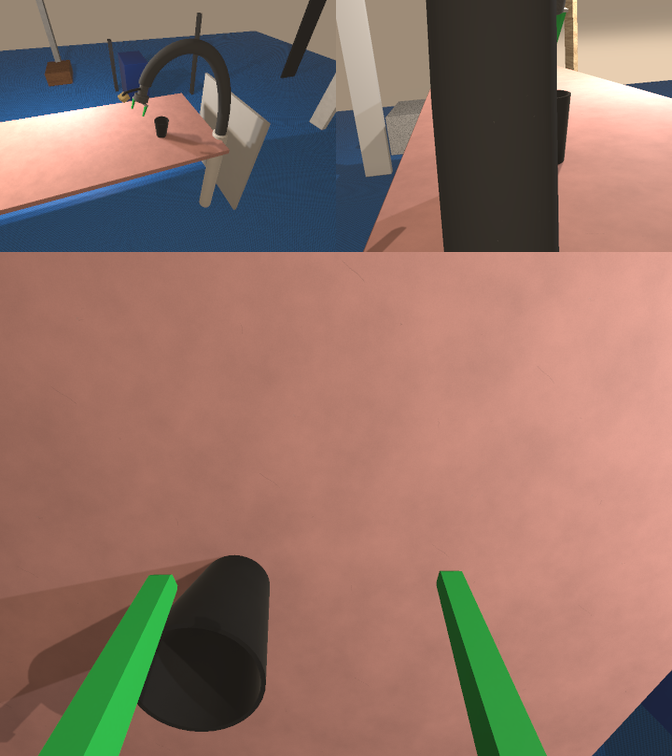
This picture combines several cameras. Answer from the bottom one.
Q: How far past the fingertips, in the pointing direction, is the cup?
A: About 5.4 cm.
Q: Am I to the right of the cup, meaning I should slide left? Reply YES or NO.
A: YES.
